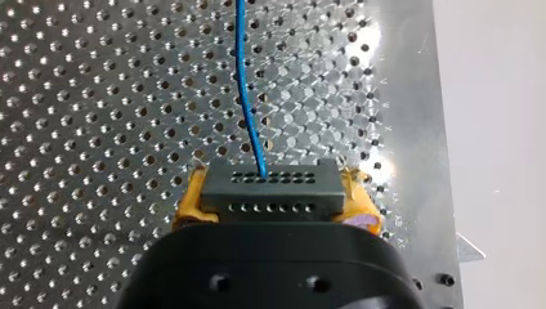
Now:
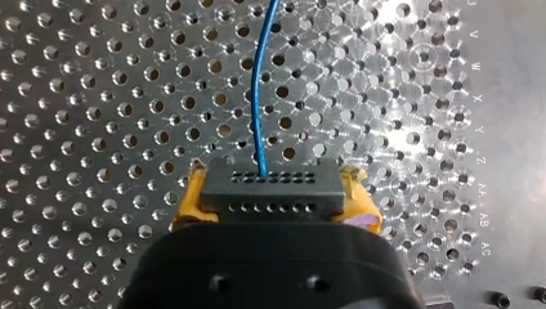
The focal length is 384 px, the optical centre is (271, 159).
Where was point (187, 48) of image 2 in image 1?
[169, 92]
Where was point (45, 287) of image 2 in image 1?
[51, 283]
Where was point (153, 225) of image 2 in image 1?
[141, 231]
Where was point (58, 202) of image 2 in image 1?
[64, 213]
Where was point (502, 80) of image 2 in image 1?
[407, 115]
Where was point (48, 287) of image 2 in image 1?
[53, 283]
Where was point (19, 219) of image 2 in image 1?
[32, 227]
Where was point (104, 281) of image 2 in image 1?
[100, 277]
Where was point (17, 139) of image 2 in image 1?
[32, 163]
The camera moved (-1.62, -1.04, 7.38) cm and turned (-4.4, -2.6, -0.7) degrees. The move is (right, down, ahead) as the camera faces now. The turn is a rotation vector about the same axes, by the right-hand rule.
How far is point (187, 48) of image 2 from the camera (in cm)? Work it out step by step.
Same point in image 1: (169, 92)
Lens distortion: small
With the camera's turn undone = (169, 92) rotated by (4.4, 2.6, 0.7) degrees = (187, 61)
Shift in y = 61 - 48 = 13 px
Pixels from centre = 61 - 159 = -98 px
Depth = (focal length × move down - pixels from centre × move ahead) / shift = (384 × (-1.04) - (-98) × 7.38) / 13 = (-399.36 - (-723.24)) / 13 = 323.88 / 13 = 24.9 cm
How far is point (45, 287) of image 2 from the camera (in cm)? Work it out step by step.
Same point in image 1: (51, 283)
Lens distortion: small
With the camera's turn undone = (51, 283) rotated by (4.4, 2.6, 0.7) degrees = (77, 246)
Shift in y = 246 - 287 = -41 px
Pixels from centre = 246 - 159 = 87 px
Depth = (focal length × move down - pixels from centre × move ahead) / shift = (384 × (-1.04) - 87 × 7.38) / (-41) = (-399.36 - 642.06) / (-41) = -1041.42 / (-41) = 25.4 cm
